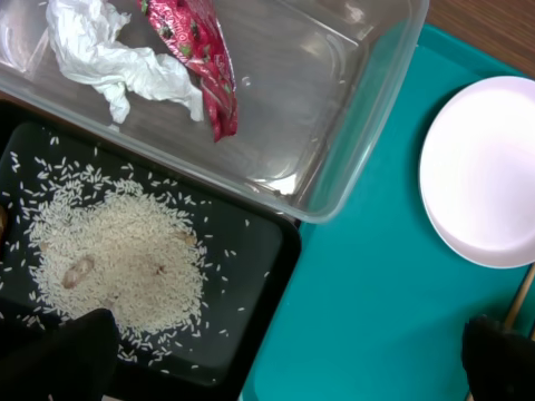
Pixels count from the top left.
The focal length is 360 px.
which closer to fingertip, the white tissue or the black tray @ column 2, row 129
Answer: the white tissue
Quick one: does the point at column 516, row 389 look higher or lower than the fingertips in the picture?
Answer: lower
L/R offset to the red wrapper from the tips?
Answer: 8.6 cm to the left
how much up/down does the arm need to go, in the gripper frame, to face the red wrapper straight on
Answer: 7.7 cm up
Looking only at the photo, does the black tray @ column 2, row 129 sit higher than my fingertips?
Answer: yes
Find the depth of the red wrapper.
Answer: 28.1 cm
